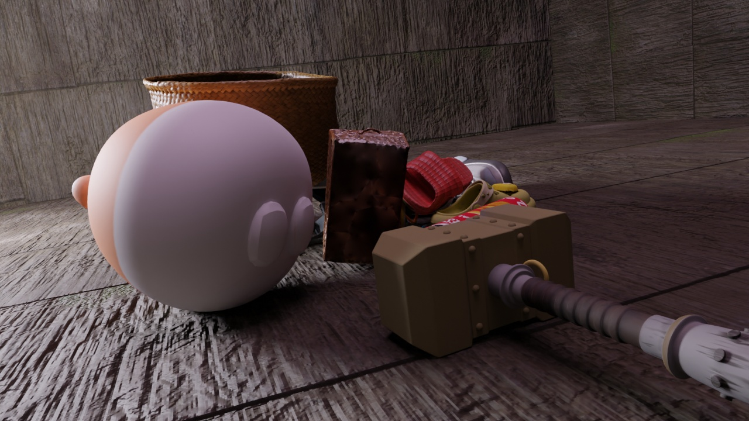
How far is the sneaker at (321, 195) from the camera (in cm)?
106.0
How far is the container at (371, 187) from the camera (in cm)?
79.0
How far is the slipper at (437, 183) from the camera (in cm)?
98.8
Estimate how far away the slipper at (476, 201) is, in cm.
94.1
